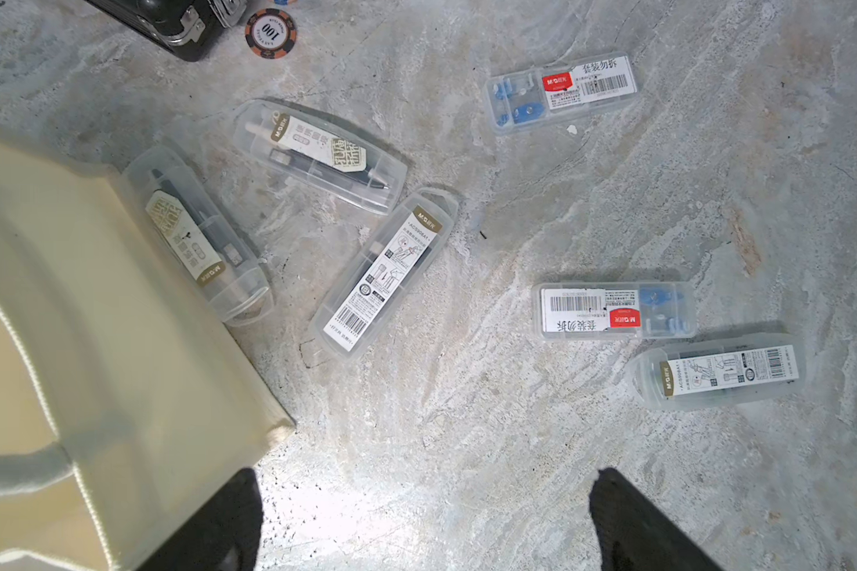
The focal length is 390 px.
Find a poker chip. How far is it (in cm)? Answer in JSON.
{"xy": [272, 30], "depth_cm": 32.2}
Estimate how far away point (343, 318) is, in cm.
28.4
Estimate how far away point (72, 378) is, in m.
0.16
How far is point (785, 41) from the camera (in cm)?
37.3
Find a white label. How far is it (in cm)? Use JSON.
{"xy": [171, 219], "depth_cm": 28.1}
